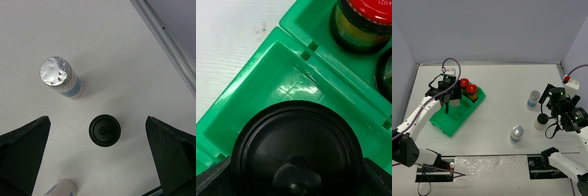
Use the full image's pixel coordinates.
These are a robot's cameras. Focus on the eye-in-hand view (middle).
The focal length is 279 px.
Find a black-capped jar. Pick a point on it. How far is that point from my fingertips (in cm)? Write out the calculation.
Where the fingertips would meet: at (298, 162), depth: about 14.9 cm
Black-capped jar: at (296, 176), depth: about 9.0 cm
Forward = object depth - fingertip depth = 9.0 - 14.9 = -5.9 cm
Right of the fingertips: about 0.1 cm
Down from the fingertips: about -0.2 cm
Distance = sqrt(forward^2 + right^2 + down^2) = sqrt((-5.9)^2 + 0.1^2 + (-0.2)^2) = 5.9 cm
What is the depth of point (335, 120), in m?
0.124
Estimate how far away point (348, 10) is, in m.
0.183
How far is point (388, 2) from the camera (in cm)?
16.7
